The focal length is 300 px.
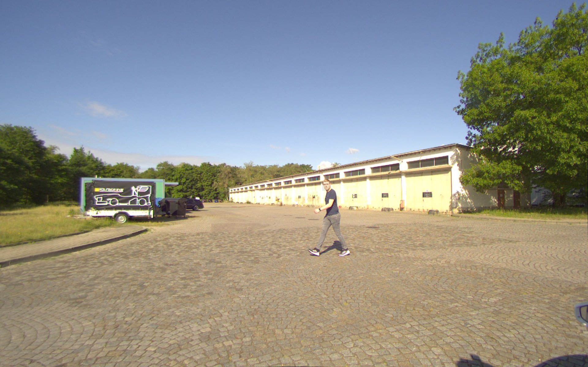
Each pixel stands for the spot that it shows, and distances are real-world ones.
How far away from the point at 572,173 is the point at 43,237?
30.3 metres

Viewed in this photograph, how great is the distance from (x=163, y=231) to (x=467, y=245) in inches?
457

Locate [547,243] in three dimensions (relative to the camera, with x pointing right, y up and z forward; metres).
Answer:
(7.51, -1.67, 9.03)

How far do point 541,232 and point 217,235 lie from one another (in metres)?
12.6

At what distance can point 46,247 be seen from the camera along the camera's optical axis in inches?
343

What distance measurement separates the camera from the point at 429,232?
39.0 ft

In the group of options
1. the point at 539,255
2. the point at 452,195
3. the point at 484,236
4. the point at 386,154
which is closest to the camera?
the point at 539,255

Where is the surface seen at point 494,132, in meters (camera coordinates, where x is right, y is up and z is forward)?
(13.41, 3.45, 20.38)

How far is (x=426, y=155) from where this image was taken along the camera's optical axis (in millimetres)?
27985

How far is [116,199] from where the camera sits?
55.4ft

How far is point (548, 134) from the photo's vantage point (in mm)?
17629

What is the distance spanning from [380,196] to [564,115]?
1863cm

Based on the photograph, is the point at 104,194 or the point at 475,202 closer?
the point at 104,194

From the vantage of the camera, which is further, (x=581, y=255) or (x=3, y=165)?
(x=3, y=165)

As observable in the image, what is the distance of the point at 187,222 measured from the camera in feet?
54.8

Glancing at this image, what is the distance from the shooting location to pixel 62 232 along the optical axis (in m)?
10.8

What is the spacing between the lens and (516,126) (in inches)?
780

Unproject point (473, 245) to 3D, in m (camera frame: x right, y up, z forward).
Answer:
(5.19, -1.69, 8.86)

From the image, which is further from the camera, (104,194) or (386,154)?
(386,154)

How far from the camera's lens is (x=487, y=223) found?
1567 centimetres

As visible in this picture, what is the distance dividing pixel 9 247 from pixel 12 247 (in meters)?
0.12

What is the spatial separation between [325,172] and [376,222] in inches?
1207

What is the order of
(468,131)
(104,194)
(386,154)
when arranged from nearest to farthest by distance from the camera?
(104,194) → (468,131) → (386,154)
